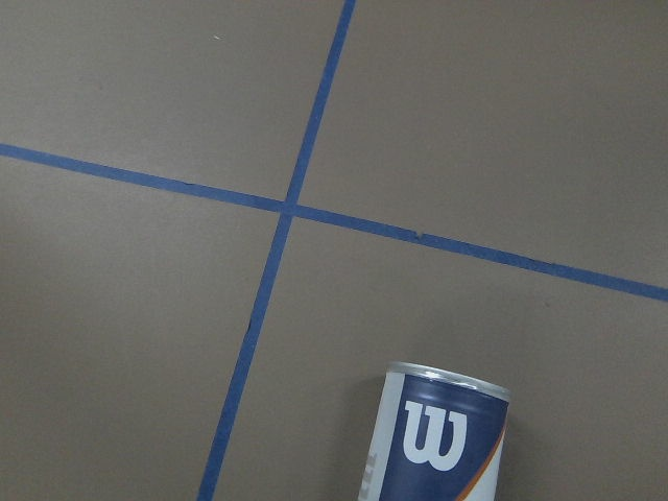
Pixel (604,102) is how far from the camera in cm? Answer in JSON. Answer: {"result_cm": 33.2}
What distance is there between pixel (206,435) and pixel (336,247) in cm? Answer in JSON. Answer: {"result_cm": 14.8}
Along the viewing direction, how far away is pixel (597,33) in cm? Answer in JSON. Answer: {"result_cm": 34.0}
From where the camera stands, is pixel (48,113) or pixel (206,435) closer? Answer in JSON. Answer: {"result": "pixel (206,435)"}
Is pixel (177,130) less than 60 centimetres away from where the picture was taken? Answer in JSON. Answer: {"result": true}
